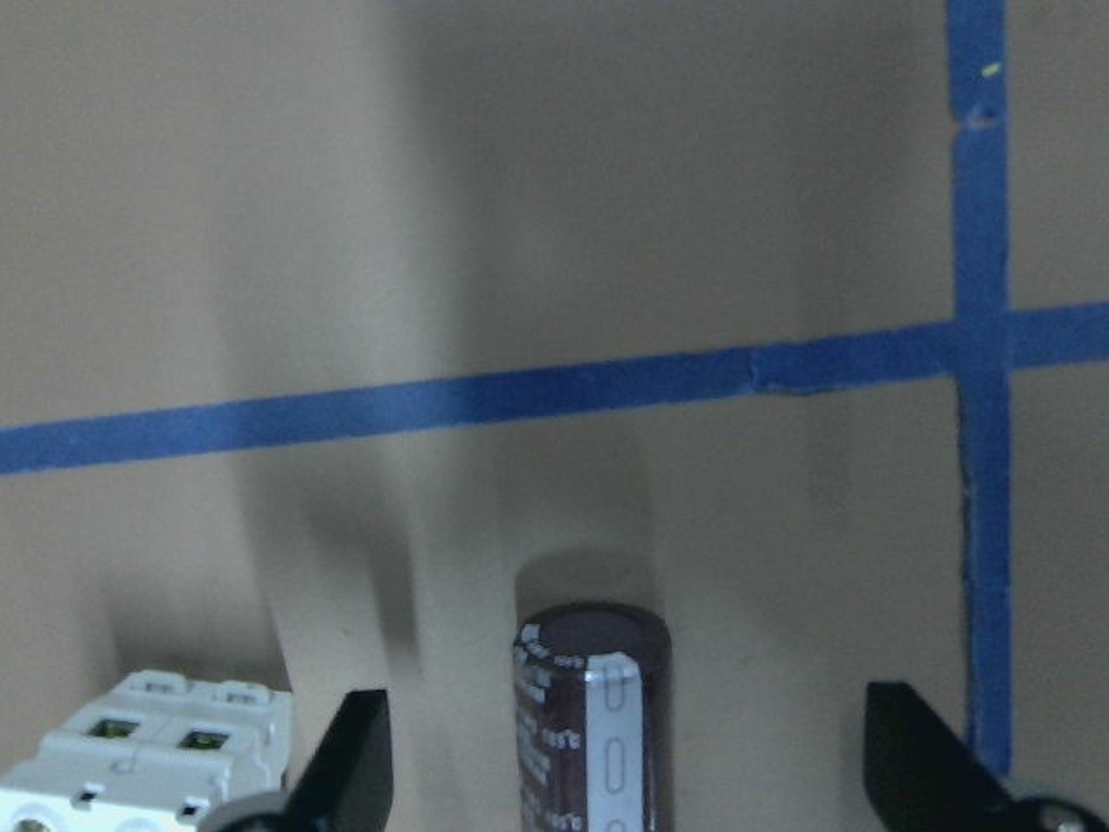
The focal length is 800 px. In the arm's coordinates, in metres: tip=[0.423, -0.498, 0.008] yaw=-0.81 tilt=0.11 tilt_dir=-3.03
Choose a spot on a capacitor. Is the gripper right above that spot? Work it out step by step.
Capacitor: at (590, 711)
Spot straight below the gripper: (621, 706)
Error right in the image ~ -0.005 m
Error up in the image ~ 0.010 m
Image right, in the arm's axes = (cos(yaw), sin(yaw)) = (cos(-0.81), sin(-0.81)) = (0.689, -0.724)
Image up, in the arm's axes = (-sin(yaw), cos(yaw)) = (0.724, 0.689)
Move = error right * image right + error up * image up = -0.005 * (0.689, -0.724) + 0.010 * (0.724, 0.689) = (0.004, 0.011) m
Target = tip + move = (0.423, -0.498) + (0.004, 0.011) = (0.427, -0.487) m
Distance to move = sqrt(0.004**2 + 0.011**2) = 0.012 m
Lined up (within 0.02 m)? 0.012 < 0.02, so yes
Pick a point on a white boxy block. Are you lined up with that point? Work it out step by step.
White boxy block: at (141, 754)
Spot straight below the gripper: (621, 706)
Error right in the image ~ -0.087 m
Error up in the image ~ 0.000 m
Image right, in the arm's axes = (cos(yaw), sin(yaw)) = (cos(-0.81), sin(-0.81)) = (0.689, -0.724)
Image up, in the arm's axes = (-sin(yaw), cos(yaw)) = (0.724, 0.689)
Move = error right * image right + error up * image up = -0.087 * (0.689, -0.724) + 0.000 * (0.724, 0.689) = (-0.060, 0.063) m
Target = tip + move = (0.423, -0.498) + (-0.060, 0.063) = (0.363, -0.435) m
Distance to move = sqrt((-0.060)**2 + 0.063**2) = 0.087 m
Lined up (within 0.02 m)? 0.087 >= 0.02, so no
